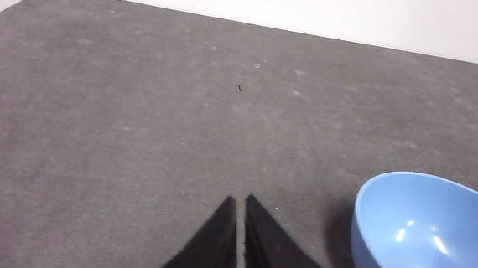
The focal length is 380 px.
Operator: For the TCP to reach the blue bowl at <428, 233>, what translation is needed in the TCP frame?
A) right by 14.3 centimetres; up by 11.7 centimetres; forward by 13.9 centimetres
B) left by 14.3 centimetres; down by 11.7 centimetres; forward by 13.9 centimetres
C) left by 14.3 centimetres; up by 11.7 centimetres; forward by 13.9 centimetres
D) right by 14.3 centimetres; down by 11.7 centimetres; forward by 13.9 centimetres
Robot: D)
